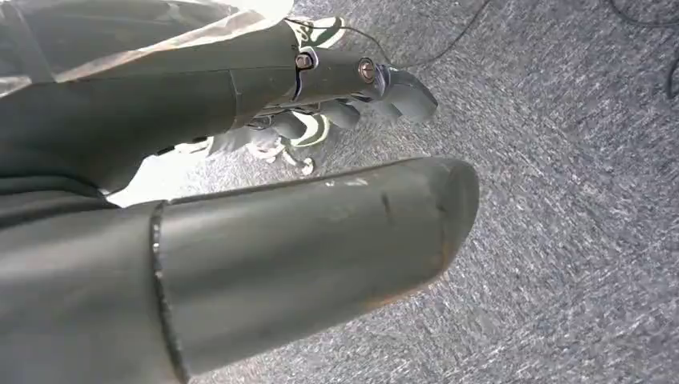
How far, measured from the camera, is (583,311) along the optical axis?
0.500 meters

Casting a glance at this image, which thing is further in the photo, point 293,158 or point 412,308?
point 293,158

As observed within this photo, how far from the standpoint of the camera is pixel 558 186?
0.542m

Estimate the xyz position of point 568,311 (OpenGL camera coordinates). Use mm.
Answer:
(337, -178, -512)

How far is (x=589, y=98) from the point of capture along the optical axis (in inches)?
20.84

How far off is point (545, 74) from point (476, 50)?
149mm

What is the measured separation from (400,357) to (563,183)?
1.467 feet

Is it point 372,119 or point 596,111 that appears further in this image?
point 372,119

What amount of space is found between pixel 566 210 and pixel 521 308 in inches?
6.84

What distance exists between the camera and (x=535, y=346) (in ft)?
1.762

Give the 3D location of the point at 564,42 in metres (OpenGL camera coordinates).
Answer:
(0.365, 0.253, -0.565)

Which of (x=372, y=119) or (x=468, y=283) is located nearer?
(x=468, y=283)

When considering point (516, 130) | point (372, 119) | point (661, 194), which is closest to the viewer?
point (661, 194)

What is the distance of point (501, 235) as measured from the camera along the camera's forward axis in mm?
592

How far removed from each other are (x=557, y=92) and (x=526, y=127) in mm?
71

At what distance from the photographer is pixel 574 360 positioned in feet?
1.644

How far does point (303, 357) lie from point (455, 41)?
0.825m

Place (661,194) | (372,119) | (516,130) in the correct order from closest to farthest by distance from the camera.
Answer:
(661,194) < (516,130) < (372,119)

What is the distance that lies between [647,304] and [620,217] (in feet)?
0.392

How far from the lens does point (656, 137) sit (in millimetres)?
470

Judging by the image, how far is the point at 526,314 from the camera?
55.0 cm

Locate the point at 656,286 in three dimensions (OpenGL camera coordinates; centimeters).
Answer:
(41.4, -12.3, -45.0)

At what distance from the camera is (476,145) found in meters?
0.644
